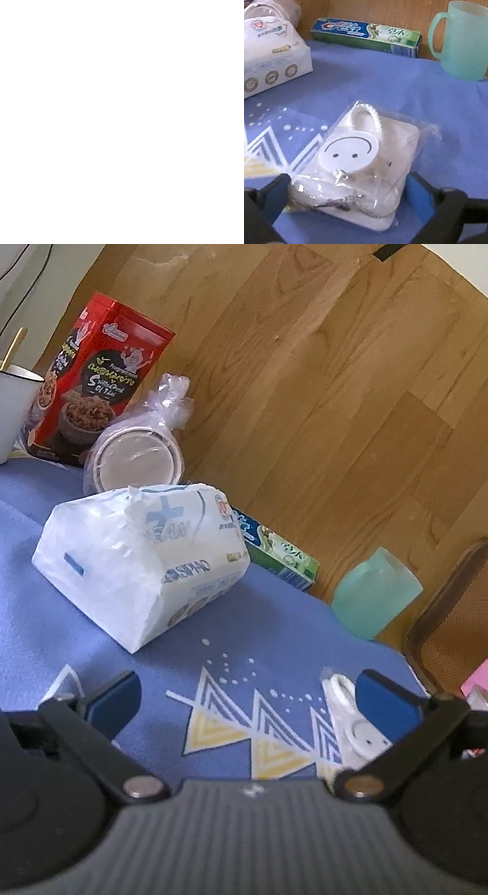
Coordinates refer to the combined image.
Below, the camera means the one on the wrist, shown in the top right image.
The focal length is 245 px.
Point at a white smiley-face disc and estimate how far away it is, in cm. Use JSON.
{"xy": [364, 162], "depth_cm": 13.3}
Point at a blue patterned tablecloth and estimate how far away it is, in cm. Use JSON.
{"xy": [469, 119], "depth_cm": 22.2}
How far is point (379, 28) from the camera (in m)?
0.396
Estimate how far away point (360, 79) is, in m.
0.294
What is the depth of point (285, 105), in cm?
24.4
